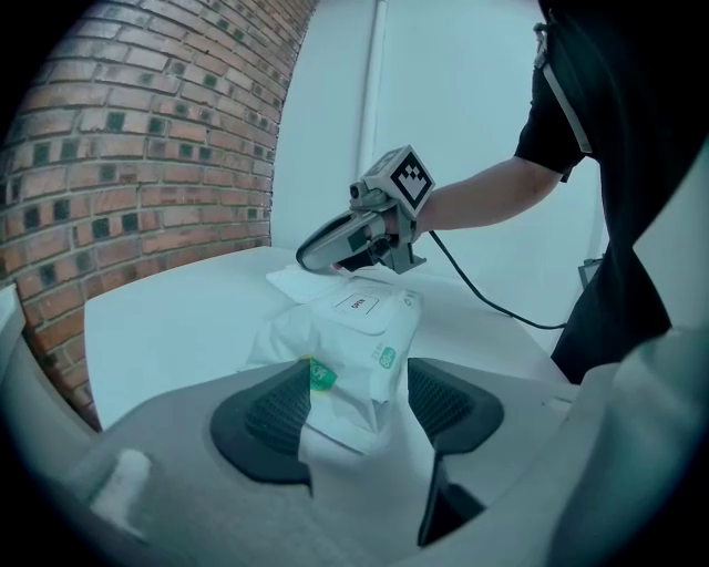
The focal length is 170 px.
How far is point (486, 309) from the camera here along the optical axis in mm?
322

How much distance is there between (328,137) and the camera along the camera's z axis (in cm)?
48.6

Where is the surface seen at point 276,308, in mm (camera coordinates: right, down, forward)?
(-126, 49, 244)

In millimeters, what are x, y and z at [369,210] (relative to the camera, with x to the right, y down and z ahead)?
(15, -77, 187)

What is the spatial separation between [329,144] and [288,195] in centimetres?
24.7

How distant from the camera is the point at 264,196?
584mm

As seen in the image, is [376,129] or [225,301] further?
[376,129]

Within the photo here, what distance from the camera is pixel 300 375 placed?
0.241 feet

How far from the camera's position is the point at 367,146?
44.6cm

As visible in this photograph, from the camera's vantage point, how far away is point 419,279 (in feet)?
1.526

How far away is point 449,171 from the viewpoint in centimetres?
41.9

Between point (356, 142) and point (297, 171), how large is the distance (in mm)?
245

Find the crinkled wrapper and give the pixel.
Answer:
[349,387]

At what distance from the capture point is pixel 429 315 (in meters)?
0.280

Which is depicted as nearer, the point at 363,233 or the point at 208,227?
the point at 363,233

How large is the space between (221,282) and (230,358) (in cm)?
22.0

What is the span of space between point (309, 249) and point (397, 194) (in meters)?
0.113
